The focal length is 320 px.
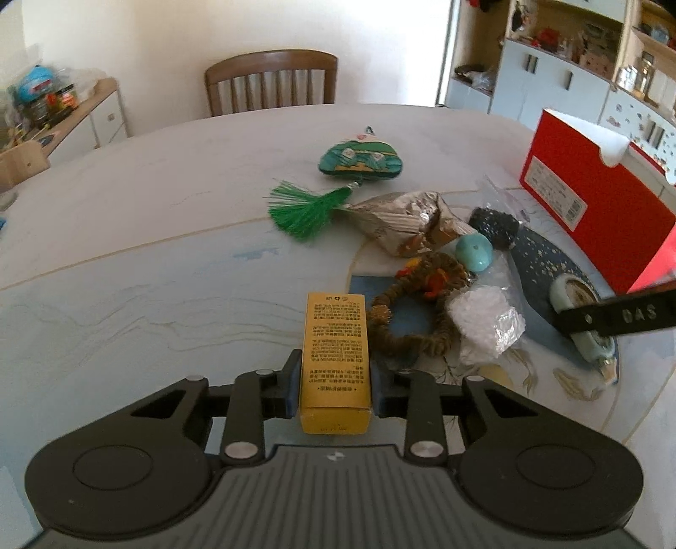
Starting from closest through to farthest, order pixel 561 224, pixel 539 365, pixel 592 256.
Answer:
pixel 539 365 < pixel 592 256 < pixel 561 224

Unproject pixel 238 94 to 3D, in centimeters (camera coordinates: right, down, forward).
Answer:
(-33.4, -64.9, 92.4)

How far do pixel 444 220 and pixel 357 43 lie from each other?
1134mm

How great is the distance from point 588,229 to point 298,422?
1.116 feet

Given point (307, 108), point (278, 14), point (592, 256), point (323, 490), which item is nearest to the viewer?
point (323, 490)

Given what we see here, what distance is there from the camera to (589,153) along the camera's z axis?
0.23 metres

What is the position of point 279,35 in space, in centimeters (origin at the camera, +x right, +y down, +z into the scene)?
(-19.4, -86.8, 85.5)

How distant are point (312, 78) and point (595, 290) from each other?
3.558 feet

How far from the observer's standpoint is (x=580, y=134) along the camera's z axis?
237 mm

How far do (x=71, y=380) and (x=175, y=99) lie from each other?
1.10m

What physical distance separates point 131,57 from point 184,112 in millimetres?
318

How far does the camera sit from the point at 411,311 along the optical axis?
0.700 ft

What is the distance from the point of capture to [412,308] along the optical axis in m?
0.21

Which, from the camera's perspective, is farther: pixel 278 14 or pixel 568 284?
pixel 278 14

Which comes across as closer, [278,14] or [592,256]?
[592,256]

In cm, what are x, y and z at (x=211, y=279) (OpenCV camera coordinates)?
(-9.2, -0.2, 22.5)

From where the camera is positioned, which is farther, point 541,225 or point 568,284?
point 541,225

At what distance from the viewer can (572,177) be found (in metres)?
0.27

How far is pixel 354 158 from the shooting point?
296 mm

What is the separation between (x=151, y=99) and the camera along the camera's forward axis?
2.811ft

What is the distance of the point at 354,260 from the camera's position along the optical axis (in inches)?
9.63

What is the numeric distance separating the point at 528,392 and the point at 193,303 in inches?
9.40

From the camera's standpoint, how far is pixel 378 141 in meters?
0.30
